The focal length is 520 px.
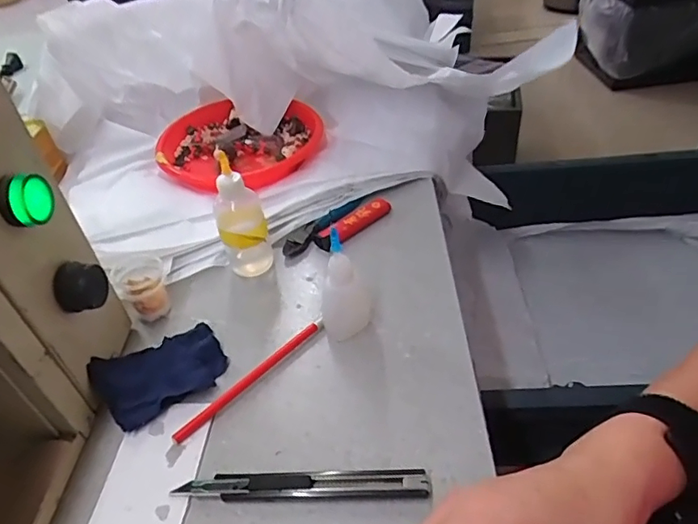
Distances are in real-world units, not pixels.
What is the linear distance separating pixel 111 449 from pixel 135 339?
106 mm

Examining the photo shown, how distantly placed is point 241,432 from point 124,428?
3.02 inches

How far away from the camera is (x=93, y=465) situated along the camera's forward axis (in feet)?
1.048

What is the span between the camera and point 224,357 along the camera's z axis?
0.375 meters

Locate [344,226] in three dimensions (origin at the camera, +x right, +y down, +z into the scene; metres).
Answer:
(-0.004, -0.031, 0.471)

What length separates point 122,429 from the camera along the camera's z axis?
0.332 meters

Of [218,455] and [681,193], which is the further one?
[681,193]

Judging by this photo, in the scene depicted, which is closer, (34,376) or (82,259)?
(34,376)

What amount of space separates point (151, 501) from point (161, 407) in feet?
0.198

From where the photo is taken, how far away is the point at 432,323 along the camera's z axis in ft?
1.281

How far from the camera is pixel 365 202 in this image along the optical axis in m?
0.497

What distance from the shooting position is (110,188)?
0.560 meters

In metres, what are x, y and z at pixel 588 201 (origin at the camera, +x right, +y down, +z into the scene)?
(0.348, -0.087, 0.771)

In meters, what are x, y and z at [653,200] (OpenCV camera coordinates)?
(0.442, -0.089, 0.773)

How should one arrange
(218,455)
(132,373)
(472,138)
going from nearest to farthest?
(218,455) < (132,373) < (472,138)

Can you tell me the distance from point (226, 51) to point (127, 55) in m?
0.139

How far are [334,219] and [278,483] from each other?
0.845 feet

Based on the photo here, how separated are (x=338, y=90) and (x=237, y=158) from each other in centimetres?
13.9

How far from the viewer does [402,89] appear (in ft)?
1.931

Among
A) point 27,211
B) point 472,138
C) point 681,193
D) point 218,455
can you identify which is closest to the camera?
point 27,211

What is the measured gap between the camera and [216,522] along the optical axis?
28.8cm

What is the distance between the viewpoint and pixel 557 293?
72.2 centimetres

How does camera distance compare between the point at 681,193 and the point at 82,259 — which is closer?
the point at 82,259
